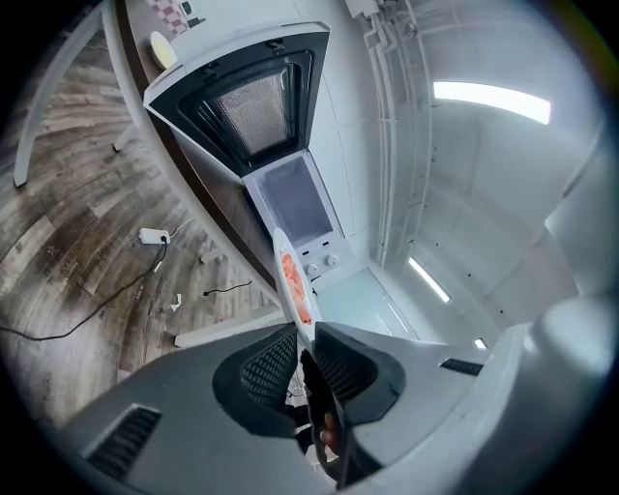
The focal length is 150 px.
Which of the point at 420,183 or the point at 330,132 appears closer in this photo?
the point at 330,132

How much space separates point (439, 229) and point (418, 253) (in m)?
0.960

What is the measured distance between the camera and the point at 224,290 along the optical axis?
3.764 feet

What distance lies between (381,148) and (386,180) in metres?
0.575

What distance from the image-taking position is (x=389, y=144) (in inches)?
75.08

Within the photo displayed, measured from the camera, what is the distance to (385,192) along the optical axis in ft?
8.360

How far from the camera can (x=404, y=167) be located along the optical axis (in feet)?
7.491

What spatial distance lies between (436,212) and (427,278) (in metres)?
1.404

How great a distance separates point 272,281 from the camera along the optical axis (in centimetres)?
37.5

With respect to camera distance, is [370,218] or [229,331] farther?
[370,218]

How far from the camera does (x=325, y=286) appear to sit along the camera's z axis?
3982 millimetres

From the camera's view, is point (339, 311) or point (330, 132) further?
point (339, 311)

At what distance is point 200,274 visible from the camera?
0.990 m

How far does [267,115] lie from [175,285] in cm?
103.1

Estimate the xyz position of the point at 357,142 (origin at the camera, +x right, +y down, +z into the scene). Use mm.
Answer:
(834, -1812, 2165)

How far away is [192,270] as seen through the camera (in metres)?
0.920

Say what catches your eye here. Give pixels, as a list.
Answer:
- plate (292, 282)

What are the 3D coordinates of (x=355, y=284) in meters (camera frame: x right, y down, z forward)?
(1.249, 1.047, 3.800)
